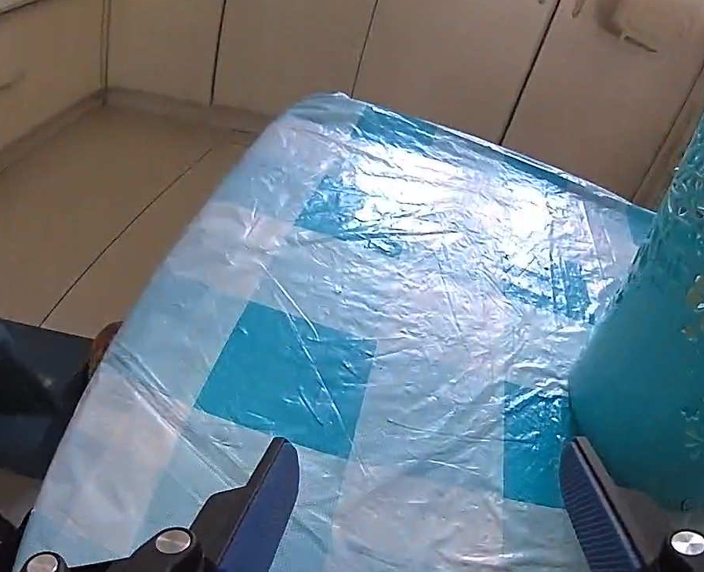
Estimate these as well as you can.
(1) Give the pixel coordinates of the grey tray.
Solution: The camera can't see the grey tray from here.
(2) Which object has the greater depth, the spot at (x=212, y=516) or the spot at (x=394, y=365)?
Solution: the spot at (x=394, y=365)
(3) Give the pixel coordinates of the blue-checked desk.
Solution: (x=352, y=323)
